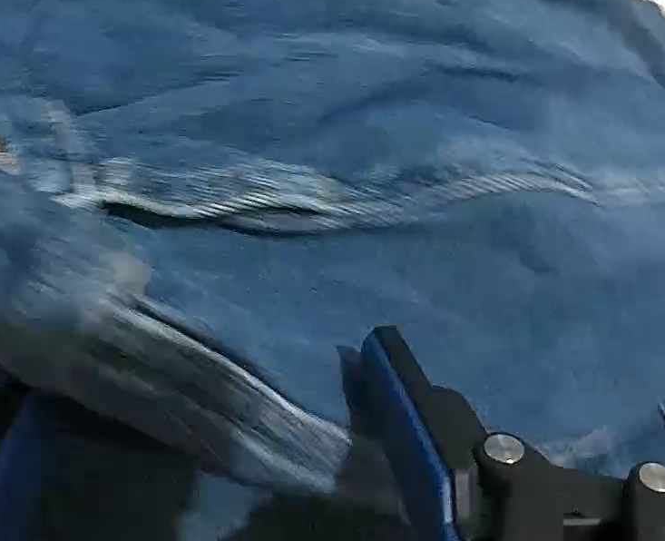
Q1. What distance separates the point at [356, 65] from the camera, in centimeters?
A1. 17.3 centimeters

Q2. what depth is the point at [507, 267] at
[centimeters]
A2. 16.6 centimeters

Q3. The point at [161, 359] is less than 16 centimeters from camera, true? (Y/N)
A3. Y

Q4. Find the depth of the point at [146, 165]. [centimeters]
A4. 13.3 centimeters

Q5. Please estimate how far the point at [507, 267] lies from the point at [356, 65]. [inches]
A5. 3.1 inches

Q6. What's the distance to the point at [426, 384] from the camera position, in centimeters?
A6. 10.0 centimeters

